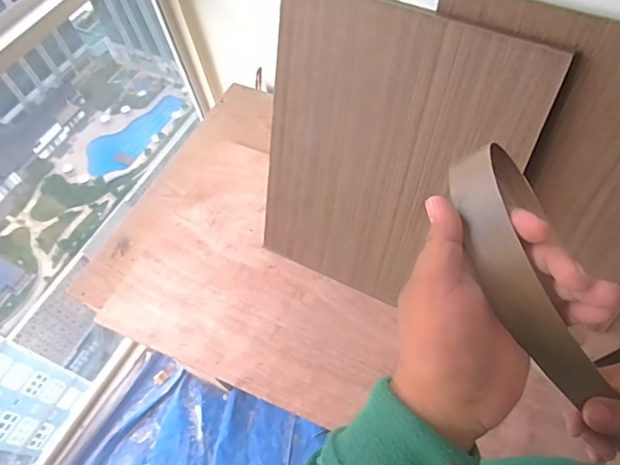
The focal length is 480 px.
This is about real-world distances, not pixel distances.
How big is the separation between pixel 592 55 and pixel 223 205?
693 millimetres

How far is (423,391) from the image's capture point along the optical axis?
248 mm

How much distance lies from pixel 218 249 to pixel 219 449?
2.202 feet

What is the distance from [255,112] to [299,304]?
482 millimetres

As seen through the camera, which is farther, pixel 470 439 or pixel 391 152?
pixel 391 152

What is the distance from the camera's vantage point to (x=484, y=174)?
0.280m

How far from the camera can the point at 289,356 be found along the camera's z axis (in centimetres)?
80.9

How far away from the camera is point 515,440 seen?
699 millimetres

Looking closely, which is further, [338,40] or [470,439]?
[338,40]

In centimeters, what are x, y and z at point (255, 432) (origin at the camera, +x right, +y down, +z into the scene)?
(-14.6, 55.2, 134.0)

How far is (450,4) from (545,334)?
1.533 feet

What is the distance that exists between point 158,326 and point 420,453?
0.697 meters

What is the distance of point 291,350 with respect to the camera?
2.671 feet

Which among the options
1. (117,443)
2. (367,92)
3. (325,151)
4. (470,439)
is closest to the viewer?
(470,439)

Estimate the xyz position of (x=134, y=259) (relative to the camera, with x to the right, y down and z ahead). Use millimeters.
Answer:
(-328, 52, 950)

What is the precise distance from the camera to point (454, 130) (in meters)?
0.639

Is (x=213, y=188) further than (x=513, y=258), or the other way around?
(x=213, y=188)

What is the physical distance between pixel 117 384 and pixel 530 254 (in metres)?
1.398

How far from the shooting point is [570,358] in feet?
0.918

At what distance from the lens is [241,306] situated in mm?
873

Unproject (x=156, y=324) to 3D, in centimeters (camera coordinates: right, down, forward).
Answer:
(-26.4, 16.0, 86.7)

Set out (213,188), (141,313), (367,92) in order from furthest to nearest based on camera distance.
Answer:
(213,188) → (141,313) → (367,92)

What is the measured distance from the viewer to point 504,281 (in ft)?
0.872
